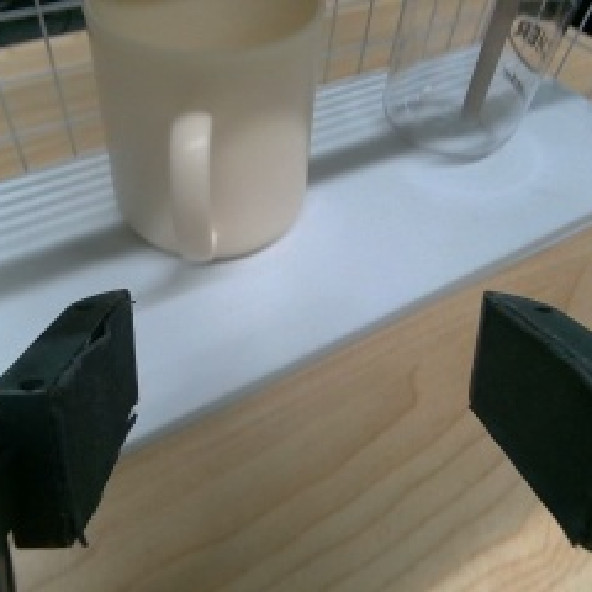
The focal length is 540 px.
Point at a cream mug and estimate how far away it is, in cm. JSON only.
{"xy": [205, 62], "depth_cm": 15.8}
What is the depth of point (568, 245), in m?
0.268
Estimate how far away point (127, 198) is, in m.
0.215
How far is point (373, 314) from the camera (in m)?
0.215
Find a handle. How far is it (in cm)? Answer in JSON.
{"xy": [191, 129], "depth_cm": 15.4}
